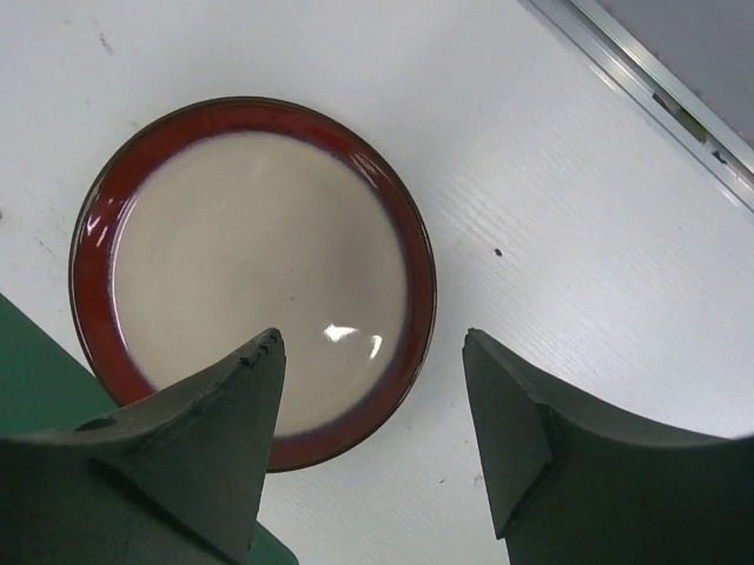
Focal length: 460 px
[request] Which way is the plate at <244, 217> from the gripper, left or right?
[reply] left
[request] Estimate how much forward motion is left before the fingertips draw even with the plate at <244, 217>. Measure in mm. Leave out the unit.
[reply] 109
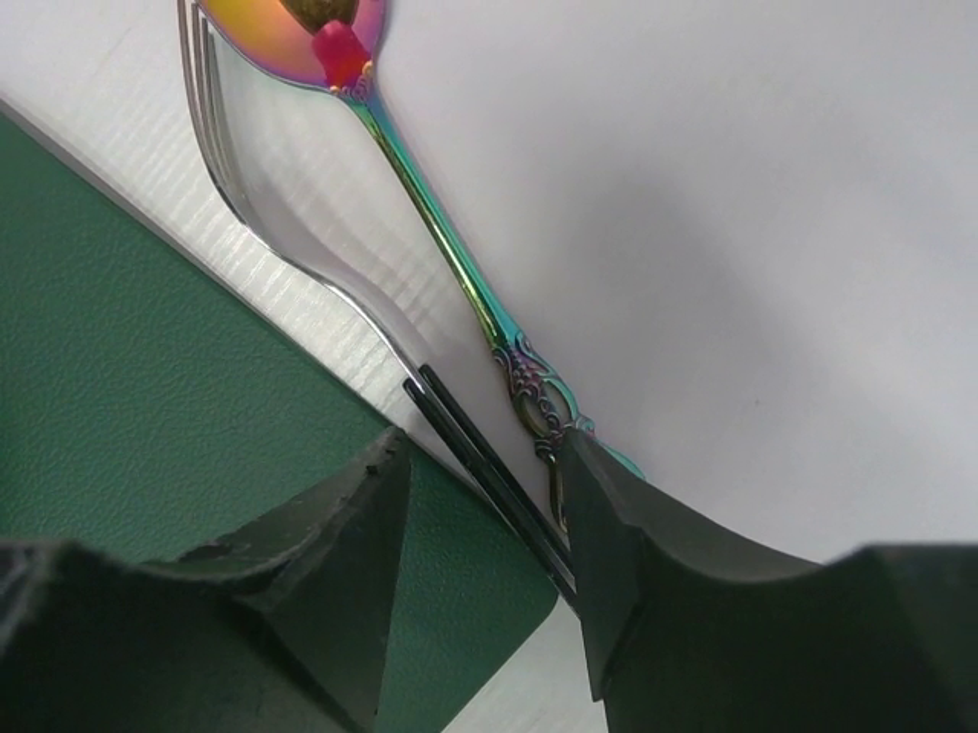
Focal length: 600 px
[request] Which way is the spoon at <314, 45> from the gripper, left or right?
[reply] left
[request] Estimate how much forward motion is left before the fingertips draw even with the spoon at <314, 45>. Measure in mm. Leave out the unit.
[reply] 67
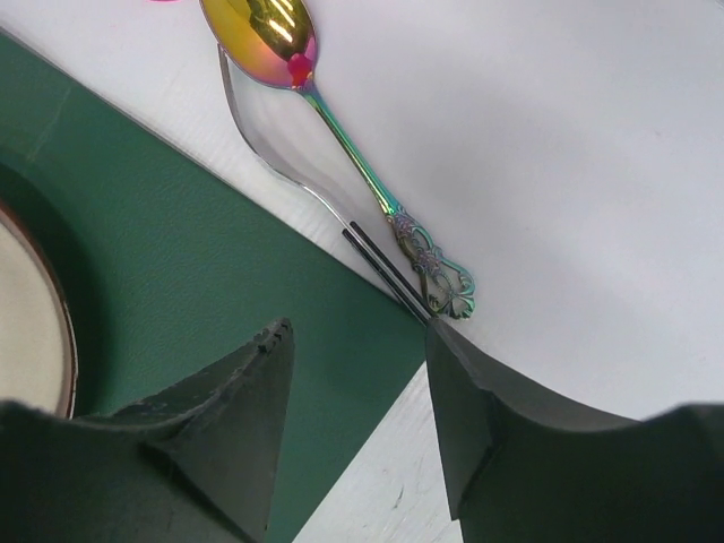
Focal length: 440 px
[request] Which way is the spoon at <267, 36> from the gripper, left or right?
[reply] left
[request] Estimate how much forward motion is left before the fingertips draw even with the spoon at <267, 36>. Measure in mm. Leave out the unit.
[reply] 127
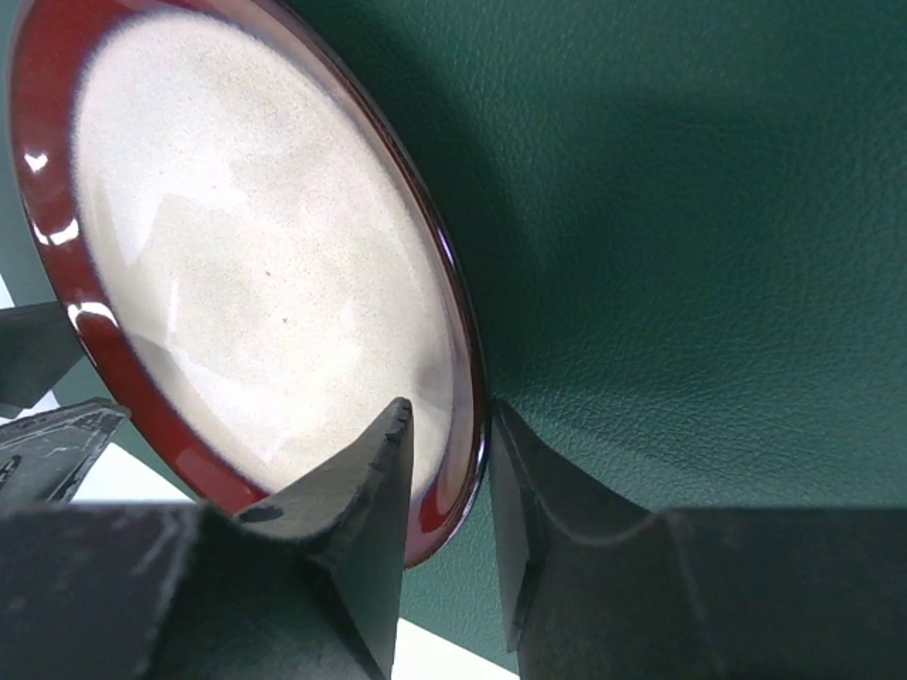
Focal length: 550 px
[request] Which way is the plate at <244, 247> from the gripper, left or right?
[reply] left
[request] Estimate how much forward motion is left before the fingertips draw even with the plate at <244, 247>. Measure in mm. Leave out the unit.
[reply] 50
